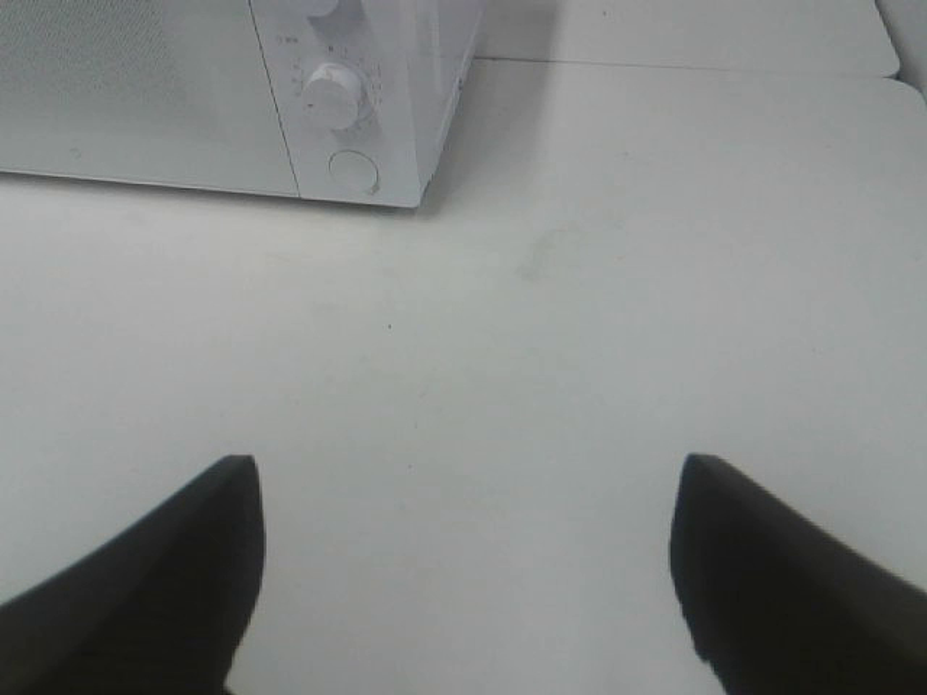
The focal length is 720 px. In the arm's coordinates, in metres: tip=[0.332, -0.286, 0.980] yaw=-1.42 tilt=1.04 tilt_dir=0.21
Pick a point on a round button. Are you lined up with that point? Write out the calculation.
Round button: at (351, 173)
Where the gripper would land, going straight down: below the picture
Offset right in the picture ≈ -0.094 m
Offset up in the picture ≈ 0.355 m
Picture right, in the arm's axes = (cos(yaw), sin(yaw)) = (cos(-1.42), sin(-1.42)) = (0.150, -0.989)
Picture up, in the arm's axes = (-sin(yaw), cos(yaw)) = (0.989, 0.150)
Move = offset right × picture right + offset up × picture up = -0.094 × (0.150, -0.989) + 0.355 × (0.989, 0.150) = (0.337, 0.146) m
Target = tip + move = (0.332, -0.286) + (0.337, 0.146) = (0.669, -0.140) m
Distance to move = √(0.337² + 0.146²) = 0.367 m
Lined up (within 0.02 m)? 0.367 ≥ 0.02, so no
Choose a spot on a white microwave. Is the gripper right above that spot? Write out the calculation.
White microwave: at (413, 87)
Where the gripper would land, going straight down: below the picture
Offset right in the picture ≈ -0.040 m
Offset up in the picture ≈ 0.360 m
Picture right, in the arm's axes = (cos(yaw), sin(yaw)) = (cos(-1.42), sin(-1.42)) = (0.150, -0.989)
Picture up, in the arm's axes = (-sin(yaw), cos(yaw)) = (0.989, 0.150)
Move = offset right × picture right + offset up × picture up = -0.040 × (0.150, -0.989) + 0.360 × (0.989, 0.150) = (0.350, 0.094) m
Target = tip + move = (0.332, -0.286) + (0.350, 0.094) = (0.682, -0.192) m
Distance to move = √(0.350² + 0.094²) = 0.362 m
Lined up (within 0.02 m)? 0.362 ≥ 0.02, so no
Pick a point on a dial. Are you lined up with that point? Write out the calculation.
Dial: at (335, 94)
Where the gripper would land, going straight down: below the picture
Offset right in the picture ≈ -0.088 m
Offset up in the picture ≈ 0.341 m
Picture right, in the arm's axes = (cos(yaw), sin(yaw)) = (cos(-1.42), sin(-1.42)) = (0.150, -0.989)
Picture up, in the arm's axes = (-sin(yaw), cos(yaw)) = (0.989, 0.150)
Move = offset right × picture right + offset up × picture up = -0.088 × (0.150, -0.989) + 0.341 × (0.989, 0.150) = (0.324, 0.138) m
Target = tip + move = (0.332, -0.286) + (0.324, 0.138) = (0.656, -0.148) m
Distance to move = √(0.324² + 0.138²) = 0.352 m
Lined up (within 0.02 m)? 0.352 ≥ 0.02, so no
